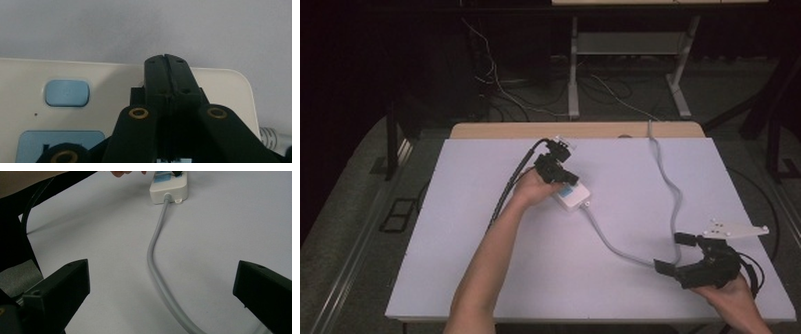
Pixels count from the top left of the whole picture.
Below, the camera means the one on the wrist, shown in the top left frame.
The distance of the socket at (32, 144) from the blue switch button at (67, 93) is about 0.9 inches.
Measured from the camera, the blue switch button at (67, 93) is 4.0 inches away.
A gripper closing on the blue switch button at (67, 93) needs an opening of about 0.4 inches.
